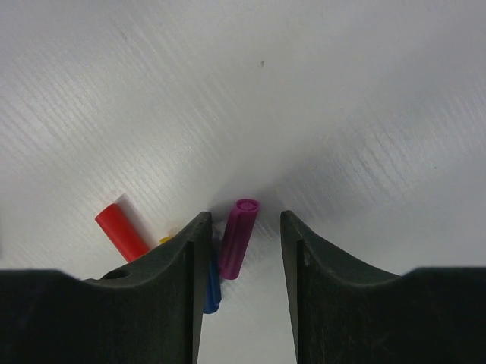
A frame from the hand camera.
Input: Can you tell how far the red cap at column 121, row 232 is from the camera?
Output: 5.7 in
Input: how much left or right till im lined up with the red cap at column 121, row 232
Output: 2.4 in to the left
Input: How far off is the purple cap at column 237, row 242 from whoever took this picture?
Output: 5.7 in
